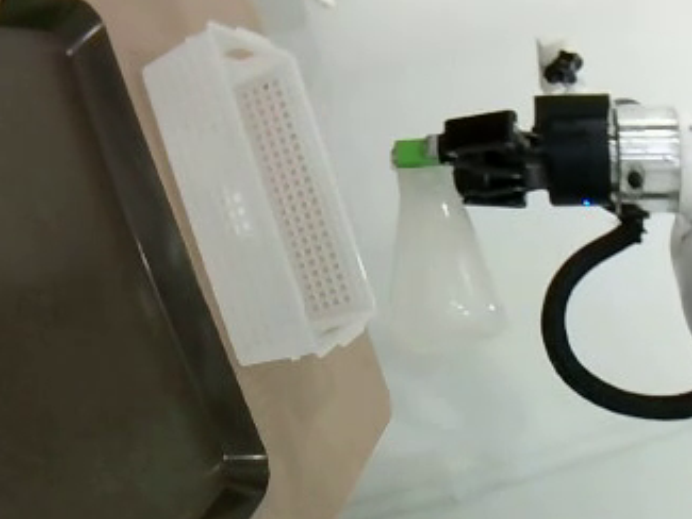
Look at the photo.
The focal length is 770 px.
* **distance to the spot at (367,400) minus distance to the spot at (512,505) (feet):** -2.7
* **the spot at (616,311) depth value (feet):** 5.1
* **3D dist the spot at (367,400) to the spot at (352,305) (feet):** 0.7
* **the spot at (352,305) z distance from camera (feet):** 2.6
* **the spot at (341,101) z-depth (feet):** 5.4
